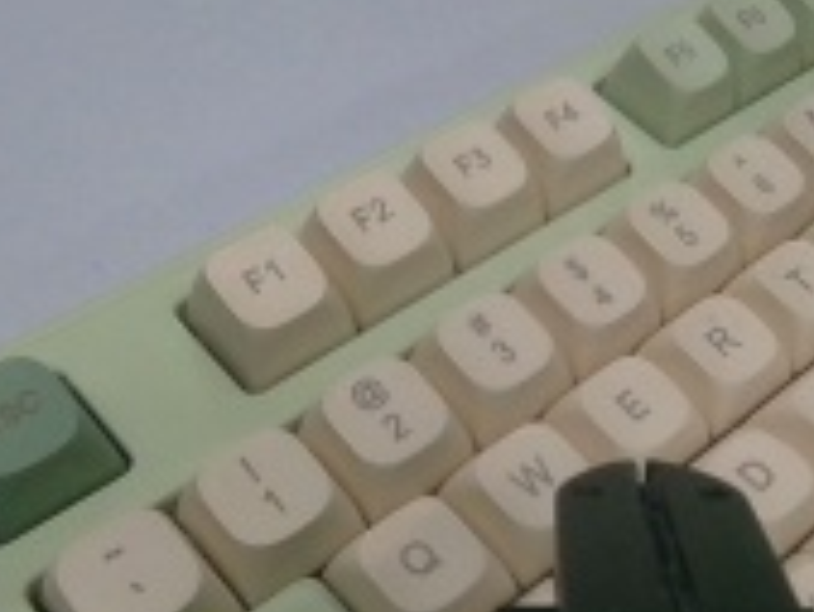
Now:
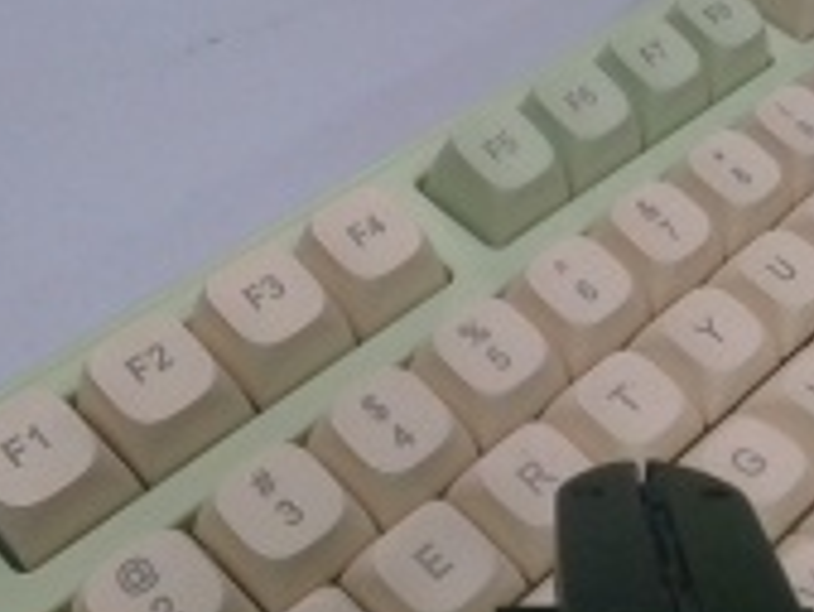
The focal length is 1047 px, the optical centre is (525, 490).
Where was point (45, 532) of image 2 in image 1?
[277, 358]
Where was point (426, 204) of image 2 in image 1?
[605, 105]
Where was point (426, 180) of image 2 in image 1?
[604, 83]
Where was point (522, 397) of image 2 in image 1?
[706, 273]
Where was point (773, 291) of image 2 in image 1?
out of view
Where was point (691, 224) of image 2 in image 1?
out of view
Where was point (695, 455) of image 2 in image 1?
out of view
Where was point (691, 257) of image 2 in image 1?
out of view
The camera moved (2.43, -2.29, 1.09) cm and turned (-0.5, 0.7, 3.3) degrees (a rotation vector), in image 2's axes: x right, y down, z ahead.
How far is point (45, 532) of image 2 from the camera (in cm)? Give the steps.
Match in image 1: (277, 358)
Lens distortion: small
Corrected for the turn = (277, 358) rotated by (0.5, -0.7, -3.3) degrees = (256, 363)
Parallax in x = 256 - 45 = 211 px
Pixels from centre = 256 - 525 = -269 px
Depth = (focal length * move right - pixels from centre * move ahead) / parallax = (1047 * 2.43 - (-269) * 1.09) / 211 = (2544.21 - (-293.21)) / 211 = 2837.42 / 211 = 13.4 cm
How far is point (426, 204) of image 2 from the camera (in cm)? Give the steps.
Match in image 1: (605, 105)
Lens distortion: small
Corrected for the turn = (605, 105) rotated by (0.5, -0.7, -3.3) degrees = (570, 91)
Parallax in x = 570 - 426 = 144 px
Pixels from centre = 570 - 525 = 45 px
Depth = (focal length * move right - pixels from centre * move ahead) / parallax = (1047 * 2.43 - 45 * 1.09) / 144 = (2544.21 - 49.05) / 144 = 2495.16 / 144 = 17.3 cm
